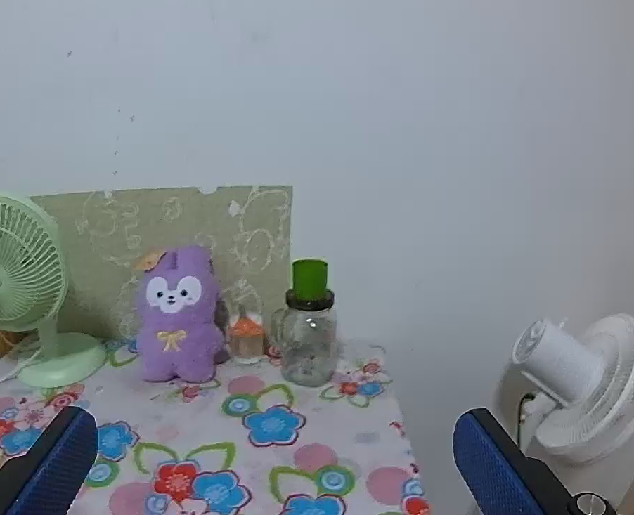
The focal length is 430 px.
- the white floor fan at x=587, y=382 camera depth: 625 millimetres
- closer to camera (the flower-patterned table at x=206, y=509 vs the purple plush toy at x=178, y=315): the flower-patterned table
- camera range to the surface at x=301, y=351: 641 millimetres
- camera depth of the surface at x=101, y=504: 389 millimetres
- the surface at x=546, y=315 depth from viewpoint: 813 millimetres
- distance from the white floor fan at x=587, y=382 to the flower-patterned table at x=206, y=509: 637 millimetres
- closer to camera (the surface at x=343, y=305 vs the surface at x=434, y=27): the surface at x=434, y=27
